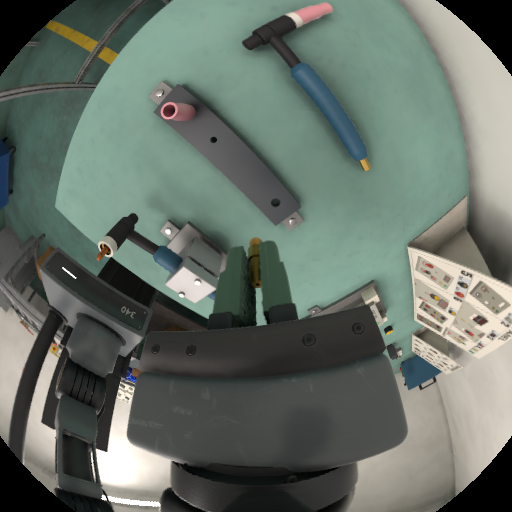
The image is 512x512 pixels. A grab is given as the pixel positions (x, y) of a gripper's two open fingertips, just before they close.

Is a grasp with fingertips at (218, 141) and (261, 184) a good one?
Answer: No

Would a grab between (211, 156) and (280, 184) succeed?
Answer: No

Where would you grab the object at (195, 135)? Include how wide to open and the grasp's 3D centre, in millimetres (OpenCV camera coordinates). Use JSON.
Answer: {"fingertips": [[218, 180], [259, 142]], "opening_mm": 63, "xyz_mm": [-20, -103, 188]}

